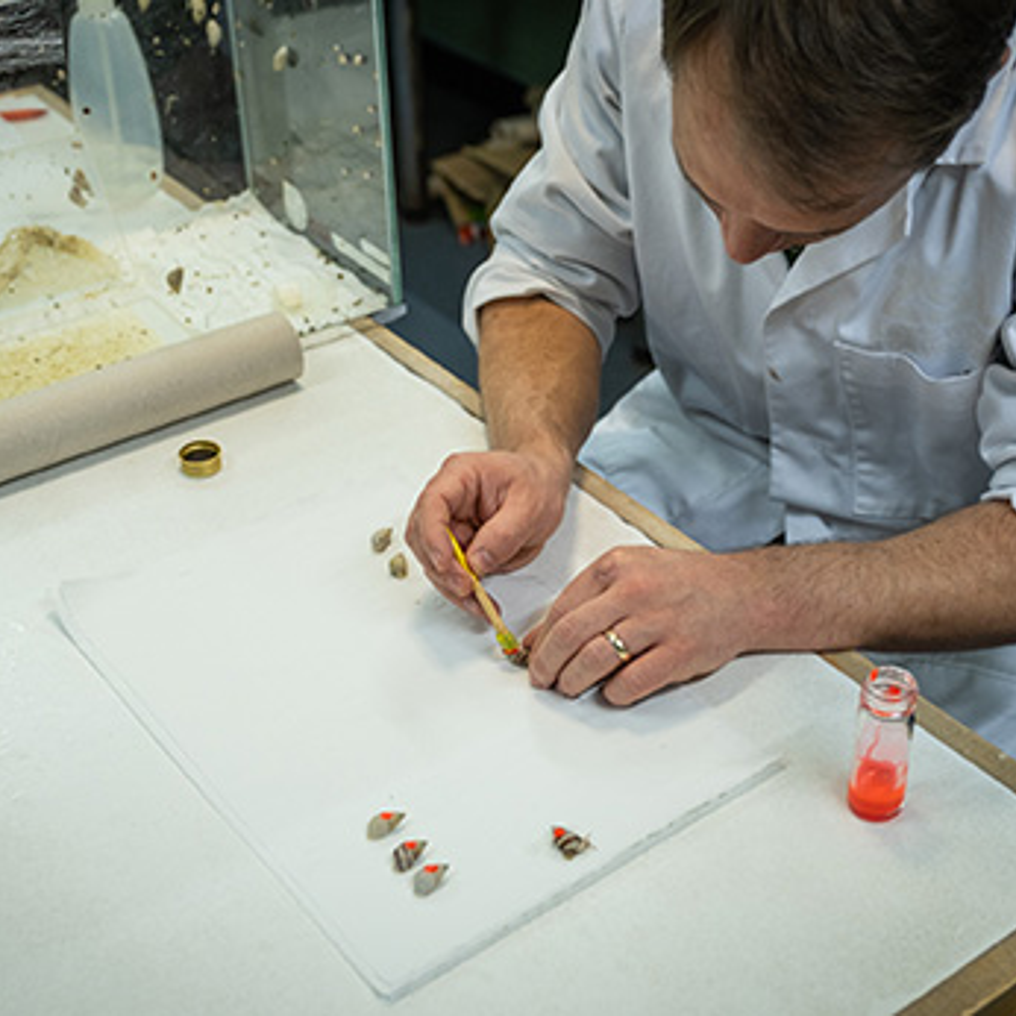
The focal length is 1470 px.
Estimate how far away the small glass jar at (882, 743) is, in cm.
96.3
